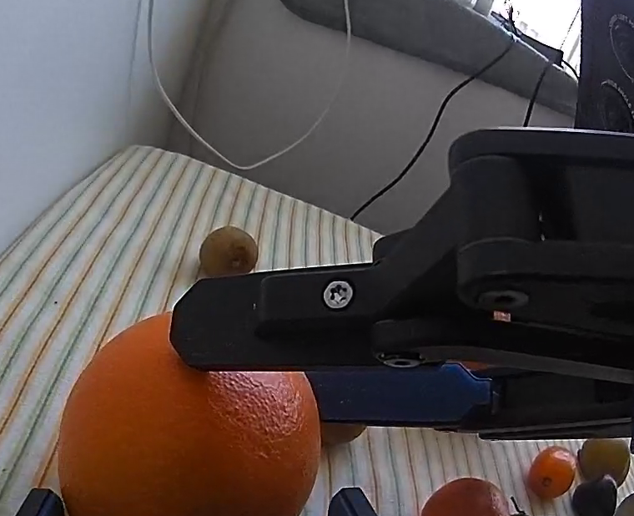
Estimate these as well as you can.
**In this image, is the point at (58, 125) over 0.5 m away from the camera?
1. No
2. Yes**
1

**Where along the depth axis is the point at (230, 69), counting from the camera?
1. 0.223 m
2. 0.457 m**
2

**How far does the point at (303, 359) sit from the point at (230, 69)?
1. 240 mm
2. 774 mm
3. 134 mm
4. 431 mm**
4

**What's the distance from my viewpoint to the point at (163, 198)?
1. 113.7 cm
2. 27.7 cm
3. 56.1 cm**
2

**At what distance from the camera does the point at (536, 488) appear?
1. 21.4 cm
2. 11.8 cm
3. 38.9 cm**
1

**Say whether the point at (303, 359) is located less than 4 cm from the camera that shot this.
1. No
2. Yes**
1

